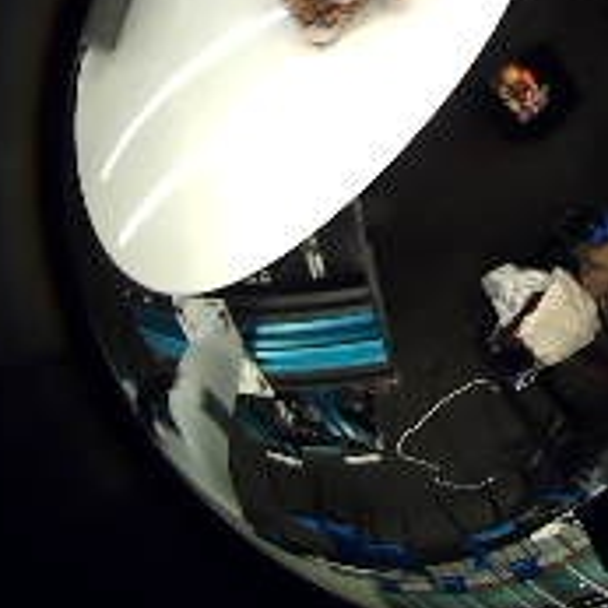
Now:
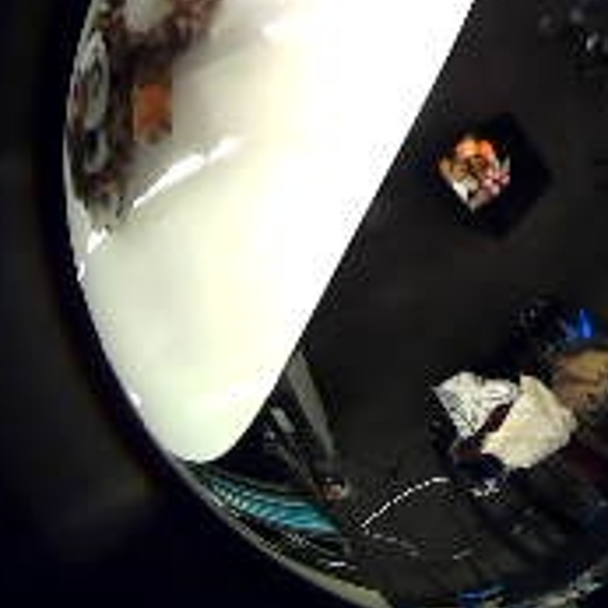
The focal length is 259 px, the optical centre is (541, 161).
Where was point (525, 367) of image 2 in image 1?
[558, 260]
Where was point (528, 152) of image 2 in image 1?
[564, 81]
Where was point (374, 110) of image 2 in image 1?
[491, 1]
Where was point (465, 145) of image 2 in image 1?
[509, 72]
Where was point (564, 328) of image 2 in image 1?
[591, 228]
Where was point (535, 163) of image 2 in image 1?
[570, 90]
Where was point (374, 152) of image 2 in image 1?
[491, 17]
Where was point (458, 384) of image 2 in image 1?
[502, 274]
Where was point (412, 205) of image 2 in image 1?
[467, 123]
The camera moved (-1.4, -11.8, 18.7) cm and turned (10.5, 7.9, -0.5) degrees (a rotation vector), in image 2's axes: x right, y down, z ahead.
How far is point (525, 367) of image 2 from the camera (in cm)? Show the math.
In image 1: (558, 260)
Lens distortion: too large to triangulate
Depth ≈ 79.7 cm
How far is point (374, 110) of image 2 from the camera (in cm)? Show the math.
In image 1: (491, 1)
Lens distortion: too large to triangulate
Depth ≈ 12.2 cm
